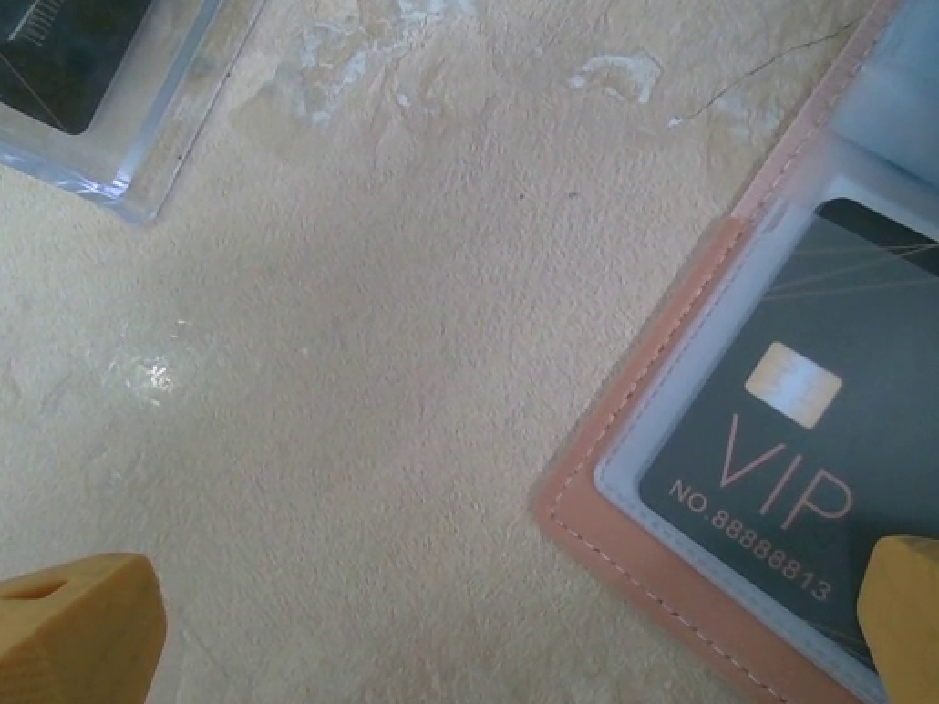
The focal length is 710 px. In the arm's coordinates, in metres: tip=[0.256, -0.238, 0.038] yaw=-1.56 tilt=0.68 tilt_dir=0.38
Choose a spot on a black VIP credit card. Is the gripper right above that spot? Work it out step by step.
Black VIP credit card: pixel (901, 393)
Going straight down, the gripper lands at: (546, 550)
Error right in the image: about 0.052 m
Error up in the image: about 0.024 m
Image right, in the arm's axes = (cos(yaw), sin(yaw)) = (cos(-1.56), sin(-1.56)) = (0.011, -1.000)
Image up, in the arm's axes = (-sin(yaw), cos(yaw)) = (1.000, 0.011)
Move = error right * image right + error up * image up = 0.052 * (0.011, -1.000) + 0.024 * (1.000, 0.011) = (0.025, -0.052) m
New position = tip + move = (0.256, -0.238) + (0.025, -0.052) = (0.281, -0.290) m
Distance to move = sqrt(0.025^2 + (-0.052)^2) = 0.058 m
Lined up (within 0.02 m)? 0.058 >= 0.02, so no
